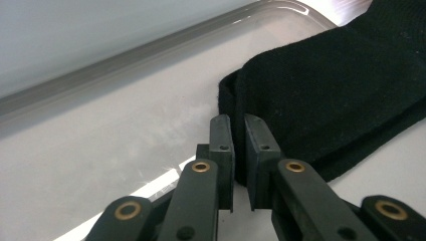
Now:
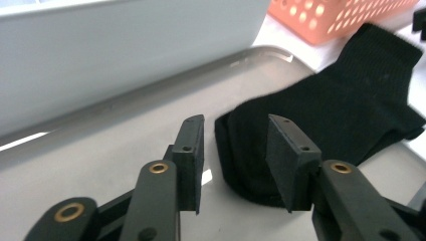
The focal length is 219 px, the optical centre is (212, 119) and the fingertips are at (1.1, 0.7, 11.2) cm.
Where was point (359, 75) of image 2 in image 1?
[395, 28]
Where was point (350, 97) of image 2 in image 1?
[383, 54]
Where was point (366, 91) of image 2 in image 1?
[404, 47]
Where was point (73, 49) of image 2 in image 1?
out of view
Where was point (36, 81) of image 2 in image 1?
out of view
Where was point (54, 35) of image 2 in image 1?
out of view
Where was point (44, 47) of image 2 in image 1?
out of view
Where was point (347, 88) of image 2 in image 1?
[380, 43]
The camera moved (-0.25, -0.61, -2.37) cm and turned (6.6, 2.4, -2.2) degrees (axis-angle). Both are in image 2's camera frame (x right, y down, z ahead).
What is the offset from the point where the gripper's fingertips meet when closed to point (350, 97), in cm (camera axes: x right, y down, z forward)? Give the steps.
Same point in image 1: (383, 54)
Lens distortion: small
With the camera's turn undone = (383, 54) rotated by (-6.6, -2.4, 2.2) degrees = (367, 88)
Disparity in x = 367 - 350 = 17 px
Pixels from centre = 367 - 212 = 155 px
Depth = (focal length · move right - pixels from centre · move ahead) / disparity = (219 · (-0.25) - 155 · (-2.37)) / 17 = (-54.75 - (-367.35)) / 17 = 312.6 / 17 = 18.4 cm
Right of the camera = (x - centre x) · depth / focal length = (350 - 212) · 18.4 / 219 = 11.6 cm
Down from the camera = (y - centre y) · depth / focal length = (97 - 119) · 18.4 / 219 = -1.8 cm
Offset = (right, down, depth) - fingertips = (11.6, -1.8, 18.4) - (1.1, 0.7, 11.2) = (10.5, -2.5, 7.2) cm
Between the fingers? no
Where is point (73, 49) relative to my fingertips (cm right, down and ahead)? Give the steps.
Same point in image 1: out of view, so can't triangulate
Estimated depth ≈ 11.8 cm
Right of the camera = (x - centre x) · depth / focal length = (73 - 212) · 11.8 / 219 = -7.5 cm
Down from the camera = (y - centre y) · depth / focal length = (49 - 119) · 11.8 / 219 = -3.8 cm
Offset = (right, down, depth) - fingertips = (-7.5, -3.8, 11.8) - (1.1, 0.7, 11.2) = (-8.6, -4.5, 0.6) cm
Between the fingers? no
